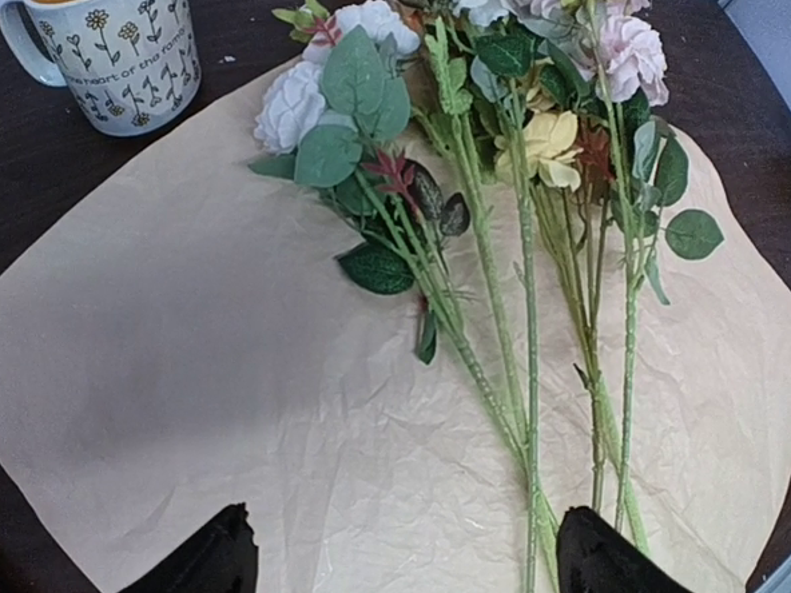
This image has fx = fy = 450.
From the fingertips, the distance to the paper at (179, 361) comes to 17.4 centimeters.
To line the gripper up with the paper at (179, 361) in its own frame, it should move 12.1 centimeters left and 3.1 centimeters down.
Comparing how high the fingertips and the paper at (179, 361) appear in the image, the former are lower.
